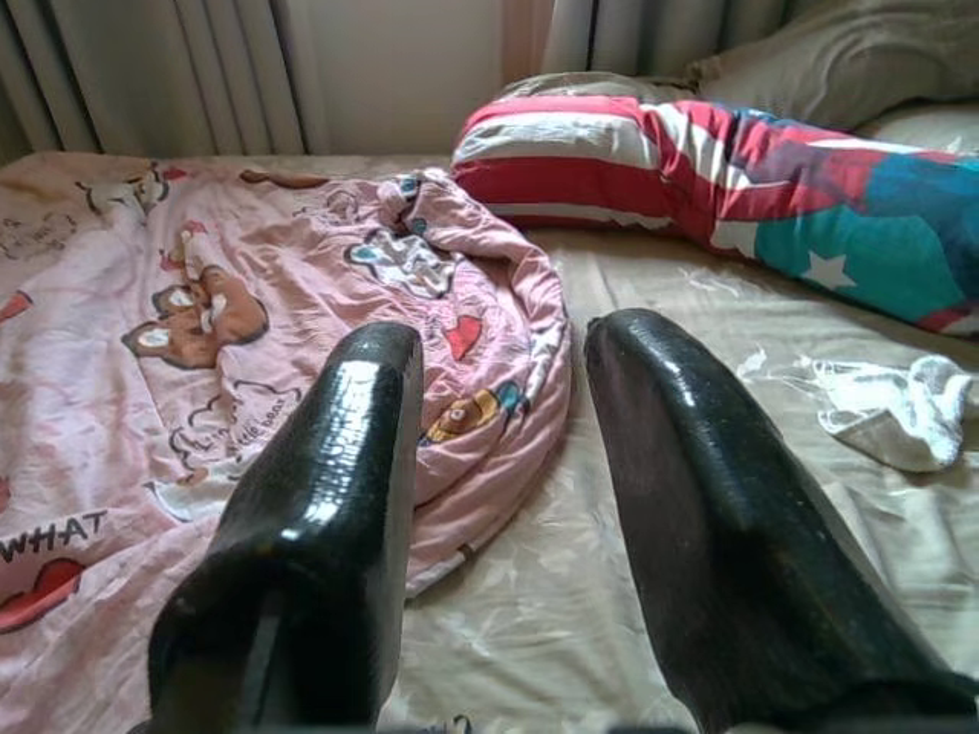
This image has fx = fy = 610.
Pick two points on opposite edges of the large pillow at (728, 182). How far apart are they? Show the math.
Real size: about 19.9 cm
Edge pixels: (714, 249), (745, 110)
Size in pixels = sqrt((745 - 714)^2 + (249 - 110)^2) = 142 px
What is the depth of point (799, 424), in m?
0.625
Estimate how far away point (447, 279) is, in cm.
82.3
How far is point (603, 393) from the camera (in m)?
0.098
